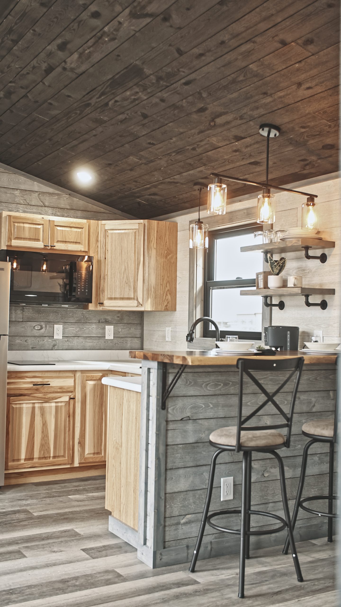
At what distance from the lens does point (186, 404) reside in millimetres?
2734

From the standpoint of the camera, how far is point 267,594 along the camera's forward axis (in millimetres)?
2355

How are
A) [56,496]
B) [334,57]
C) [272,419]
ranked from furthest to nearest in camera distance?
[56,496], [272,419], [334,57]

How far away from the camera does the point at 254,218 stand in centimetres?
409

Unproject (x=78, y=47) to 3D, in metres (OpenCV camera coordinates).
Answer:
(-0.47, -1.30, 2.83)

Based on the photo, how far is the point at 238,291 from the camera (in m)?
4.39

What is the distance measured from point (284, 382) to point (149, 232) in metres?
2.59

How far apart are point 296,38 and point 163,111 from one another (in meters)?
1.05

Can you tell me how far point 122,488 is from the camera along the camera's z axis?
3.01 metres

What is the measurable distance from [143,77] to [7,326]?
2.03 meters

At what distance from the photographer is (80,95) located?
3.30 meters

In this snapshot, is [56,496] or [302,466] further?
[56,496]

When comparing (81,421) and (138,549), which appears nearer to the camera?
(138,549)

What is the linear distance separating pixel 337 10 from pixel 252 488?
2249mm

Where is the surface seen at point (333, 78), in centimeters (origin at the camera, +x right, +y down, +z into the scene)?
(76, -104, 258)

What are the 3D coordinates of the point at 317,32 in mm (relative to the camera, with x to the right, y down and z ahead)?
(611, -1129, 2309)

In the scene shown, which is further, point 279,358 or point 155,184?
point 155,184

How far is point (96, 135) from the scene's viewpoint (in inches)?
148

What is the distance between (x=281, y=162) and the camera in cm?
343

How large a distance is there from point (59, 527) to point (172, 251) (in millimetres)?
2528

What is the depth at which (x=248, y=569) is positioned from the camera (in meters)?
2.63

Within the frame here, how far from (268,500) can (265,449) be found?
2.27 ft

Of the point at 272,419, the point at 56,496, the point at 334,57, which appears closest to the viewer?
the point at 334,57
